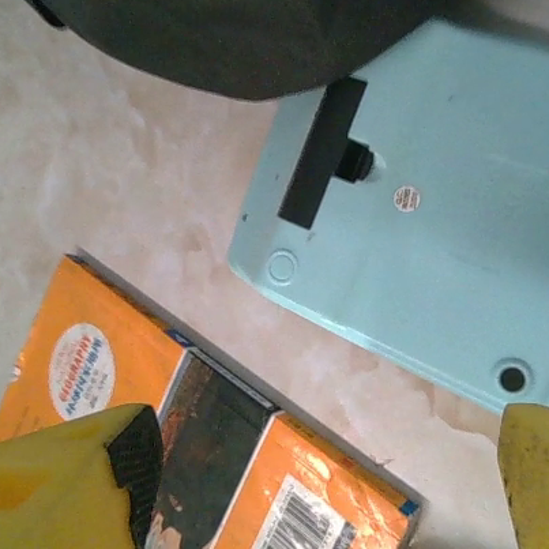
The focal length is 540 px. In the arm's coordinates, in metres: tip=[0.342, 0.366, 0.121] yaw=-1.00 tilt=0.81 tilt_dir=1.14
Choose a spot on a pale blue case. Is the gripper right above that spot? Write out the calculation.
Pale blue case: pixel (469, 262)
Where the gripper would land: (468, 388)
Offset right in the image ≈ 0.003 m
Offset up in the image ≈ 0.040 m
Image right, in the arm's axes = (cos(yaw), sin(yaw)) = (cos(-1.00), sin(-1.00)) = (0.540, -0.841)
Image up, in the arm's axes = (-sin(yaw), cos(yaw)) = (0.841, 0.540)
Move = offset right × image right + offset up × image up = 0.003 × (0.540, -0.841) + 0.040 × (0.841, 0.540) = (0.035, 0.019) m
Target = tip + move = (0.342, 0.366) + (0.035, 0.019) = (0.377, 0.385) m
Distance to move = √(0.035² + 0.019²) = 0.040 m
Lined up (within 0.02 m)? 0.040 ≥ 0.02, so no
